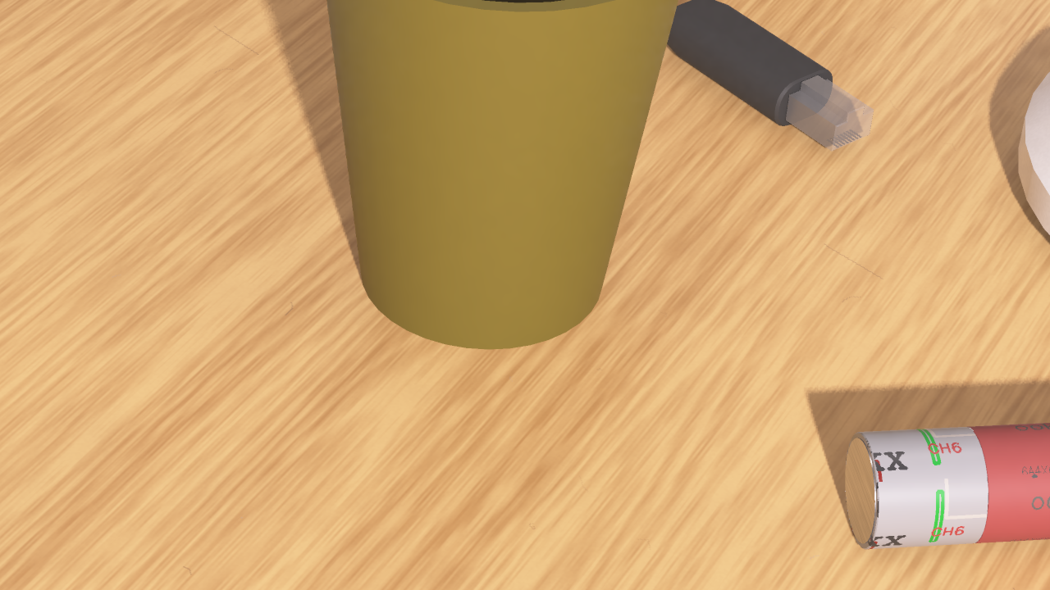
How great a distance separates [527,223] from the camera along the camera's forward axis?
490mm

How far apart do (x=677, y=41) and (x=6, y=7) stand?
0.502 feet

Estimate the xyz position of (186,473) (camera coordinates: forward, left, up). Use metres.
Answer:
(0.479, 0.061, -0.032)

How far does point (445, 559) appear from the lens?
0.465 meters

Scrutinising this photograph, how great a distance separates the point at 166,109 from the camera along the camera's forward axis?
57.2cm

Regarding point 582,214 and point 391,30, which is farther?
point 582,214

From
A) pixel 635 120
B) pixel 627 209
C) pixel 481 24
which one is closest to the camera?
pixel 481 24

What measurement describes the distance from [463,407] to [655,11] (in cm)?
8.5

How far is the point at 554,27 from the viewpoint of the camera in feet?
1.503

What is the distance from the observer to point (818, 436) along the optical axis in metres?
0.498

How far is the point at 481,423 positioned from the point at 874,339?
3.30 inches

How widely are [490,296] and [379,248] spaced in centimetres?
2.4

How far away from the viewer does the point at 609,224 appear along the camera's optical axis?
0.508 metres

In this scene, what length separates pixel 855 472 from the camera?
1.553 ft

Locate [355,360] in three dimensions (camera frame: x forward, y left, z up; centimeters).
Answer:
(50.8, 3.3, -1.3)

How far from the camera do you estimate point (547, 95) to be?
1.538 feet

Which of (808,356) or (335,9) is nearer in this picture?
(335,9)

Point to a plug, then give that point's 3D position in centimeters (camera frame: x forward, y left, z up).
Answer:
[767, 73], at (57.9, -5.3, 4.9)
